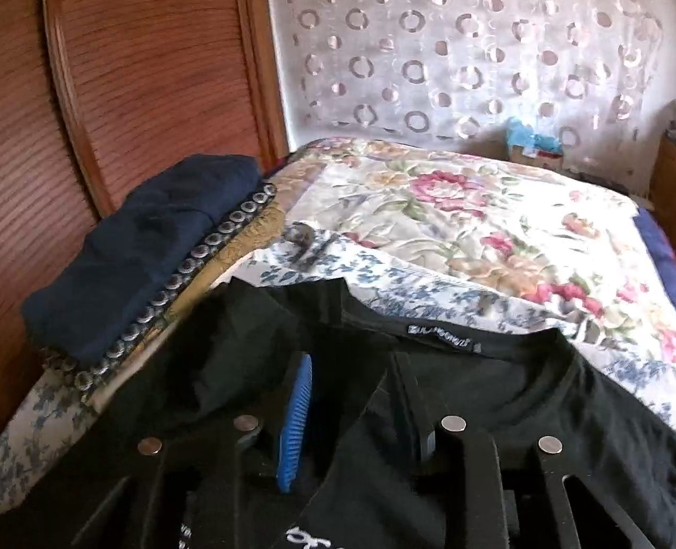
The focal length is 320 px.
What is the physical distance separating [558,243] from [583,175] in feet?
3.527

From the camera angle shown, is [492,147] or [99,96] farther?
[492,147]

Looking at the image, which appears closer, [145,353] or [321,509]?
[321,509]

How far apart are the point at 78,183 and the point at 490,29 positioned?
70.01 inches

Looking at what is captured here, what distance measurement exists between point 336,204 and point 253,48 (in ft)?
2.115

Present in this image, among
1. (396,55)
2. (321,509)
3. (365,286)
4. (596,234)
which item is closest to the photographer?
(321,509)

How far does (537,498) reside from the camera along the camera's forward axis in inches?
1.99

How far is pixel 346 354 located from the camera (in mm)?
197

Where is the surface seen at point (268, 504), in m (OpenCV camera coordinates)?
(-0.038, 0.120, 0.142)

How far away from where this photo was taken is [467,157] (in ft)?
3.672

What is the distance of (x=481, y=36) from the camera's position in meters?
1.219

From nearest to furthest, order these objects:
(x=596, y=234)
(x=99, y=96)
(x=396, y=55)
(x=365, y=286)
1. (x=365, y=286)
2. (x=99, y=96)
3. (x=596, y=234)
4. (x=396, y=55)

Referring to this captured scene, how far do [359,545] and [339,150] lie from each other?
1.221m

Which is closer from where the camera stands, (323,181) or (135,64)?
(135,64)

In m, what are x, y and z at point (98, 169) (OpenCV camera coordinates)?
(-0.541, -0.237, 0.573)

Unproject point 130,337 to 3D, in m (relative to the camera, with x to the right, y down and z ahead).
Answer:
(-0.150, 0.044, 0.203)

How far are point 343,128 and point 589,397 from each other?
1988mm

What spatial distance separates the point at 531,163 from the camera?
131.0 centimetres

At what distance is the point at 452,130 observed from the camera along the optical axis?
161.6 cm

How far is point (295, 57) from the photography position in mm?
1691

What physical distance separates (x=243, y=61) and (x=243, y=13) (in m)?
0.179

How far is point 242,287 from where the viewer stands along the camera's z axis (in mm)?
225

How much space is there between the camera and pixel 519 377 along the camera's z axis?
18.9cm
